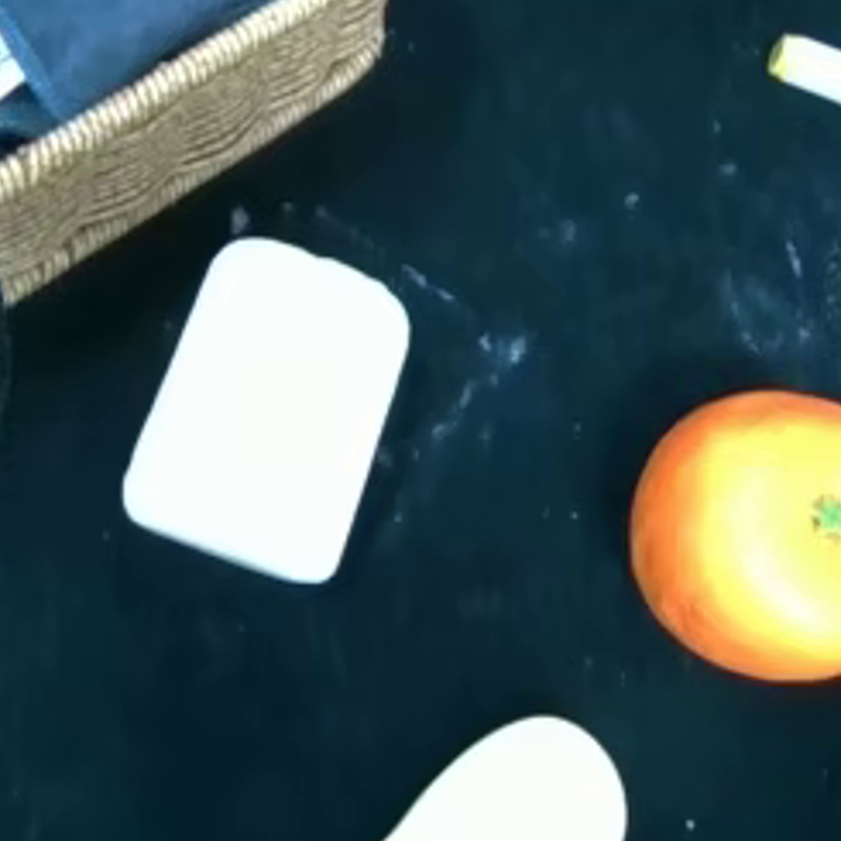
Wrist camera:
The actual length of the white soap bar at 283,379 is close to 83 mm.
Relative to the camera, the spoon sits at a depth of 277 mm.
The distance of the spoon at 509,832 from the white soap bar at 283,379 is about 128 mm.
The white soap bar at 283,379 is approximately 58 mm in width.
